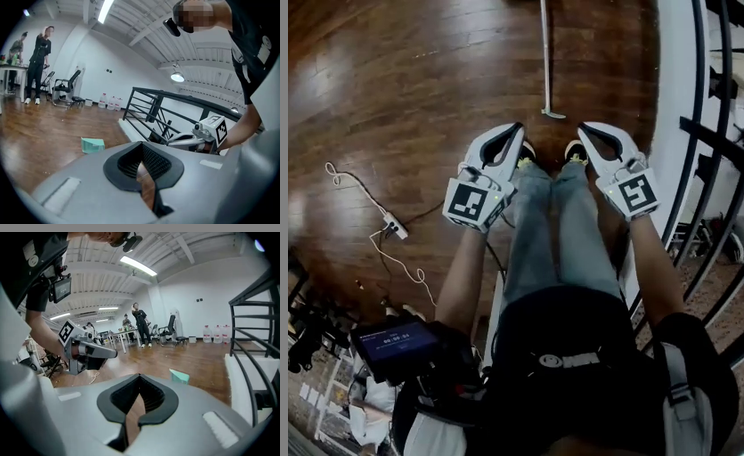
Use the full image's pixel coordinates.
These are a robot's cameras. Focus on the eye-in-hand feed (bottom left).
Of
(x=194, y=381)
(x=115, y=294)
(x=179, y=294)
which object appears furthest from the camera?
(x=115, y=294)

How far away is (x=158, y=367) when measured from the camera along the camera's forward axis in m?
1.142

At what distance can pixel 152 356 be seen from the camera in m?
1.624

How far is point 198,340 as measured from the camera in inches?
71.12

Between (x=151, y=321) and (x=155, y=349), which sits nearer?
(x=155, y=349)

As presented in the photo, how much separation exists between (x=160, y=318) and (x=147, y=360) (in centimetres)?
204.9

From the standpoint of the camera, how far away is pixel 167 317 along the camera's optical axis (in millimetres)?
2561

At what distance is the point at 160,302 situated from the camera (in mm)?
2454

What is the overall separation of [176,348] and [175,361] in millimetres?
725

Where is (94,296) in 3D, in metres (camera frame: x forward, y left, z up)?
(2.243, 2.041, 2.132)

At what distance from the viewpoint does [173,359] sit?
124.8 cm

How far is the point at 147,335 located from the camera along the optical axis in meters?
2.477

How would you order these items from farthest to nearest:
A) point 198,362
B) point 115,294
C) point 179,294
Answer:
point 115,294 > point 179,294 > point 198,362

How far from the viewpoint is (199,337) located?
1.889 metres

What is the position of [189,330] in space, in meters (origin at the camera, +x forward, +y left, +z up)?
(2.106, -1.830, 0.492)

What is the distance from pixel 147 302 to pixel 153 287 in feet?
2.506

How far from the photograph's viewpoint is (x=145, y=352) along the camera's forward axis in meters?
1.988

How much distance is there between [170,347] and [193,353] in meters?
0.725

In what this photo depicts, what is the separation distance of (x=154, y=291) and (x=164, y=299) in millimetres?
604

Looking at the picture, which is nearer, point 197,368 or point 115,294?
point 197,368

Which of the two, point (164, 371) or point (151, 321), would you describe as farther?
point (151, 321)

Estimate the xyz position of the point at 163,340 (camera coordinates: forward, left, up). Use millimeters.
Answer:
(2557, -928, 113)

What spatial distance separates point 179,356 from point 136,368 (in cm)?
94.9
